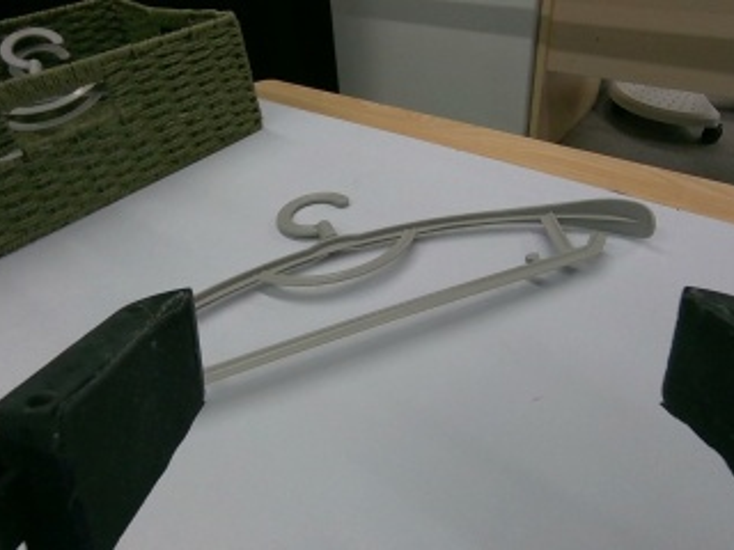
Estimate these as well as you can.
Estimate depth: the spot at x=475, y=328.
I'd estimate 11.9 in.
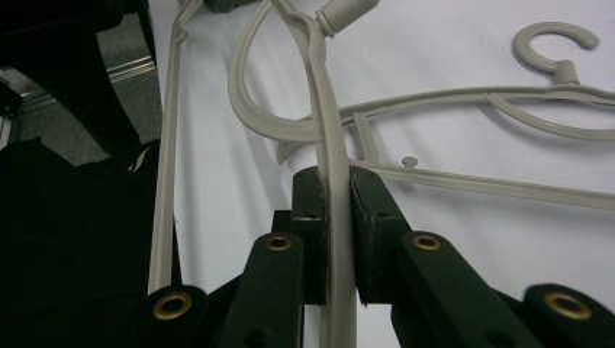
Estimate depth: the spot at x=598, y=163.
I'd estimate 8.4 in.
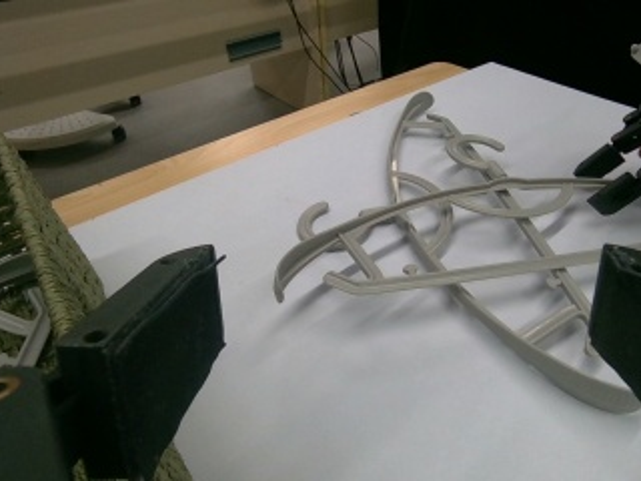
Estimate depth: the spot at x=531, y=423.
I'd estimate 9.3 in.
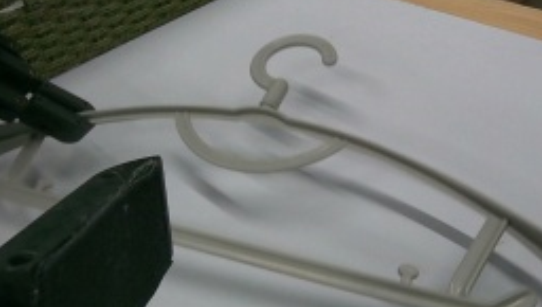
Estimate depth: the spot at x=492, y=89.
I'd estimate 13.4 in.
